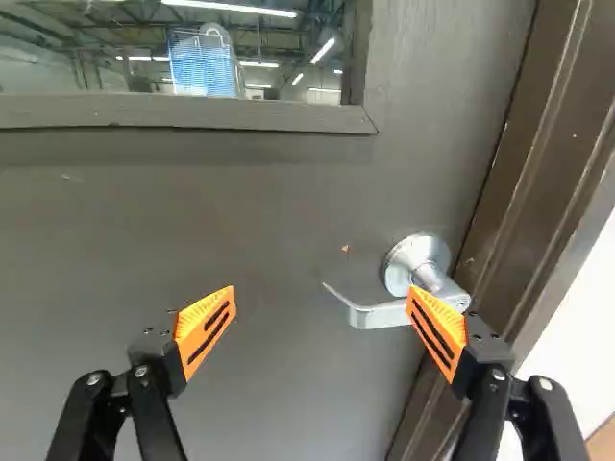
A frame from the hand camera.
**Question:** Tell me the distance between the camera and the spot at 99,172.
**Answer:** 17.0 cm

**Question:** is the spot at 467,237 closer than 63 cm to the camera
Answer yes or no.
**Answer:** Yes

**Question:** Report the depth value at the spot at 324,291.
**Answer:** 26.5 cm

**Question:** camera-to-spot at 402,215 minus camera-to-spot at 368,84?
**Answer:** 6.9 cm

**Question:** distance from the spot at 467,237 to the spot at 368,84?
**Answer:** 20.9 cm

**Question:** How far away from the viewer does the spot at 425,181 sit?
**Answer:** 23.5 cm

